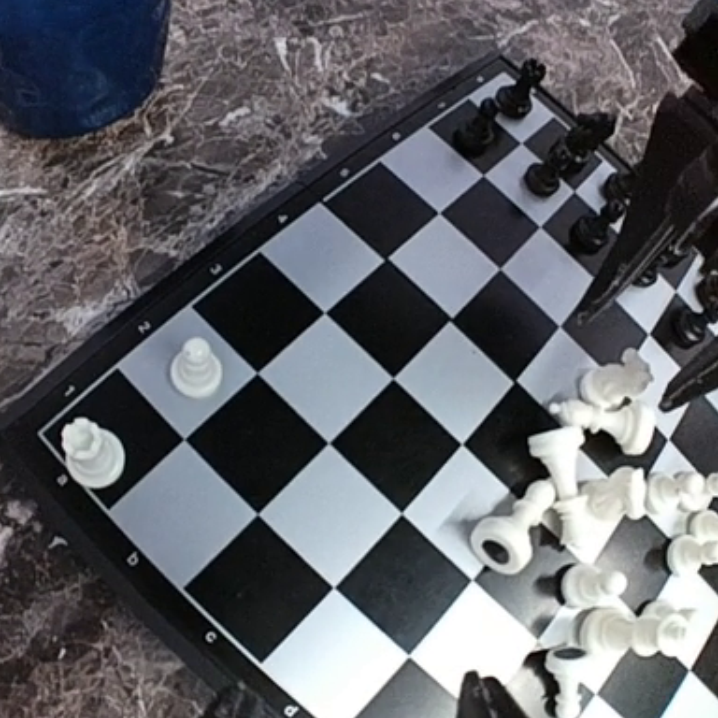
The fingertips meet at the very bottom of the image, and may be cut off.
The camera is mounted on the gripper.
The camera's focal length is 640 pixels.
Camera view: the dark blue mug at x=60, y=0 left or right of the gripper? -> The dark blue mug at x=60, y=0? left.
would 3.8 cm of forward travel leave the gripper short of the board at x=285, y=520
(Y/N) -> Y
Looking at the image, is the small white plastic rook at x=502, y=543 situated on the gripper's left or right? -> Right for the small white plastic rook at x=502, y=543.
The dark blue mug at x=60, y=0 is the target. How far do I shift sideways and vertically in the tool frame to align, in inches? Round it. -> It's 4 in left and 5 in up.
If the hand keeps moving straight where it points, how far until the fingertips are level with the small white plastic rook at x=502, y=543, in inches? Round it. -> Roughly 3 in.
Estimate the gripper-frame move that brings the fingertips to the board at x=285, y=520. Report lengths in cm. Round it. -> Shift 2 cm left, 3 cm down and 9 cm forward.
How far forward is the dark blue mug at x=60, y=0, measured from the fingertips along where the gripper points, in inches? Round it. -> Something like 5 in.
